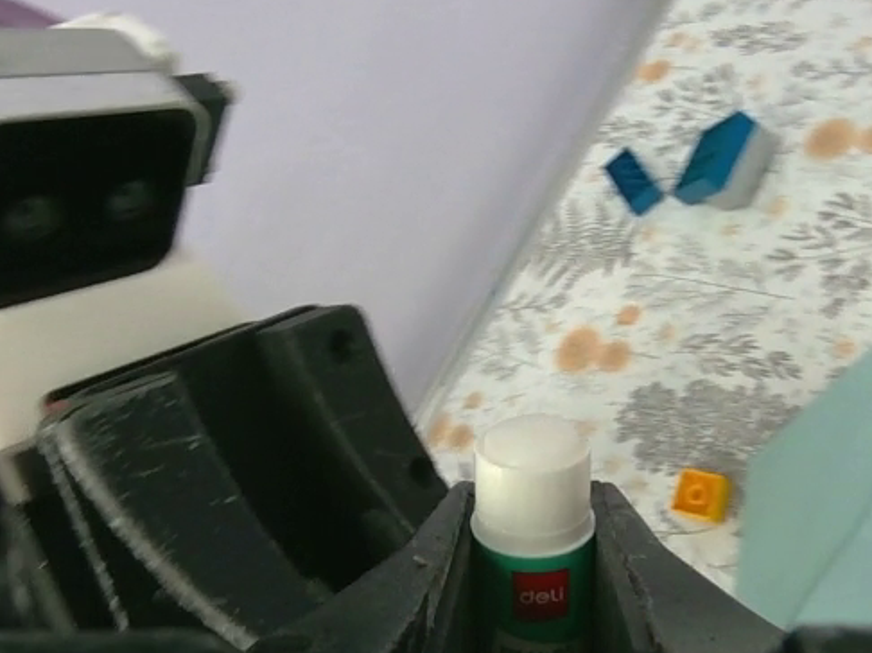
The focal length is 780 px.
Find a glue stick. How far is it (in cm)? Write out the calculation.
Pixel: (533, 517)
Edge pixels: (479, 620), (590, 616)
Apparent span = √((590 - 479)² + (620 - 616)²) = 111 px
Real span ≈ 1.7 cm
Distance from the camera = focal length · real span / apparent span = 780 · 1.7 / 111 = 11.9 cm
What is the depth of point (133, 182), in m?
0.138
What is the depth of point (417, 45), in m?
0.719
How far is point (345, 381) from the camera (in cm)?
16.3
